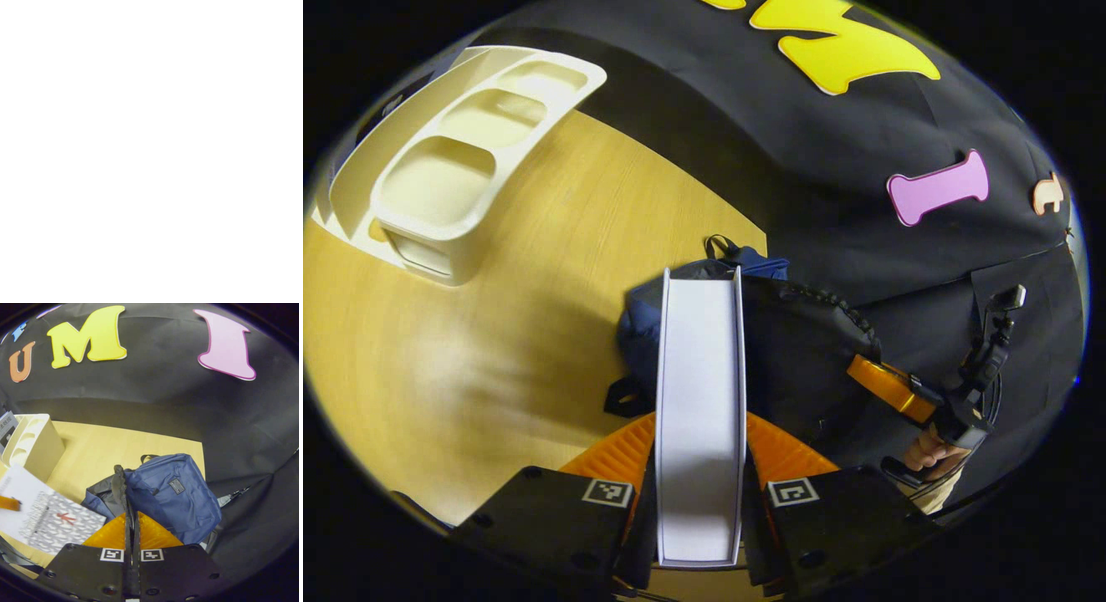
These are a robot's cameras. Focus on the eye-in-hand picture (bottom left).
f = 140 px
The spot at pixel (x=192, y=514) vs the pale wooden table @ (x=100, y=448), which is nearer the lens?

the spot at pixel (x=192, y=514)

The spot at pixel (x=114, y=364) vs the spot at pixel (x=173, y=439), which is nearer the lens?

the spot at pixel (x=114, y=364)

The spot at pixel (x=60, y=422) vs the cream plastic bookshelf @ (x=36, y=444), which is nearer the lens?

the cream plastic bookshelf @ (x=36, y=444)

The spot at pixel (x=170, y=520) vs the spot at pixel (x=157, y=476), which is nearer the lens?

the spot at pixel (x=170, y=520)

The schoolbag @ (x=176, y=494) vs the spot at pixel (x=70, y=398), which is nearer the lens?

the schoolbag @ (x=176, y=494)

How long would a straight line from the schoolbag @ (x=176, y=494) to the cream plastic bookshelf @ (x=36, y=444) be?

469 millimeters

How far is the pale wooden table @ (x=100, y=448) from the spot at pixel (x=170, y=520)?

393 millimeters

